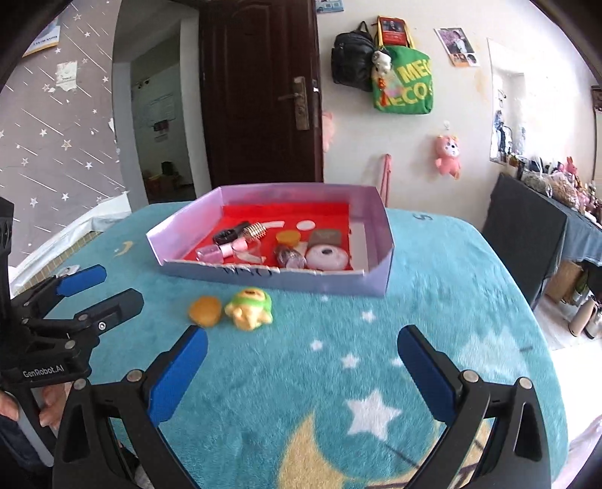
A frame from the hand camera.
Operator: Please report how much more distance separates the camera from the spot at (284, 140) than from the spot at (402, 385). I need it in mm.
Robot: 840
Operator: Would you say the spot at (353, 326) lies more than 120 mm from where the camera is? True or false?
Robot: True
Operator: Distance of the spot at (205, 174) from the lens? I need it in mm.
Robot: 1456
